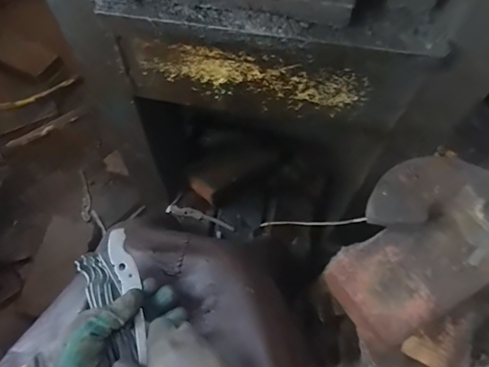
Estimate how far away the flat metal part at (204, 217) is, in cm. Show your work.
Endpoints: (166, 209), (233, 227)
Physical span ≈ 17.7 cm
Span in pixels = √((233 - 166)² + (227 - 209)²) = 69 px
Focal length ≈ 390 px
Distance = focal length × physical span / span in pixels = 390 × 17.7 / 69 = 100.0 cm
